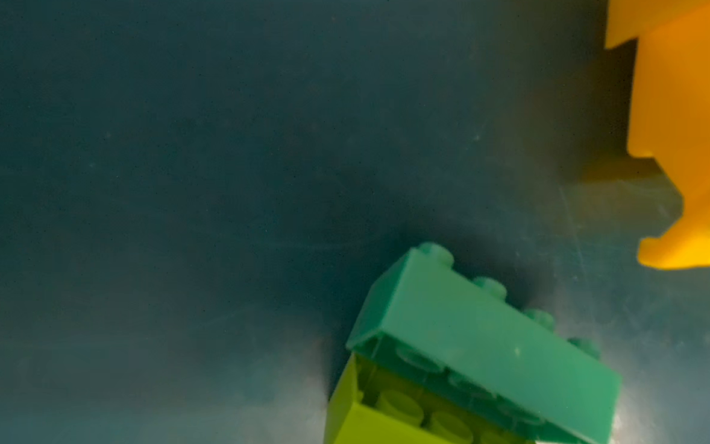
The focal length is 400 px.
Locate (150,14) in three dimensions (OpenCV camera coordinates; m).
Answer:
(-0.046, -0.044, 0.111)

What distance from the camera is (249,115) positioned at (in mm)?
113

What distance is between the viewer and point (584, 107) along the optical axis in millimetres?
111

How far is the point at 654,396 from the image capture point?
4.76 inches

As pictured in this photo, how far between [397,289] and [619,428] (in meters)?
0.104

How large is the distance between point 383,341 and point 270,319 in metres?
0.039

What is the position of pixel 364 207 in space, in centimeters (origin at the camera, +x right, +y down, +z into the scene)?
(0.3, -0.3, 11.5)

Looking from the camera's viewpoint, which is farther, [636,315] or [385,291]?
[636,315]

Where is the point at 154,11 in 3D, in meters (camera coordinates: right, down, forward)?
(-0.045, -0.044, 0.111)

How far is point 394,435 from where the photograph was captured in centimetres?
9.0

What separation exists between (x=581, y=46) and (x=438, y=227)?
2.35 inches

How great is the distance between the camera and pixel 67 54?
0.112 meters

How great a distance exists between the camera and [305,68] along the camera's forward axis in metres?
0.112

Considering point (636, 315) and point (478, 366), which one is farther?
point (636, 315)

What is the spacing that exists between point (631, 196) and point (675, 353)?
0.055m

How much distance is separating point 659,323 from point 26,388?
0.192 metres

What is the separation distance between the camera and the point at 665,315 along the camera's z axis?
118 millimetres

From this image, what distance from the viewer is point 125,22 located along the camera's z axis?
0.111 m

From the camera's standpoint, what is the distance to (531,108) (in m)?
0.112

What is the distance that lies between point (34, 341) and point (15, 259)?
2.1cm

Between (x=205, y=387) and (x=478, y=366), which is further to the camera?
(x=205, y=387)
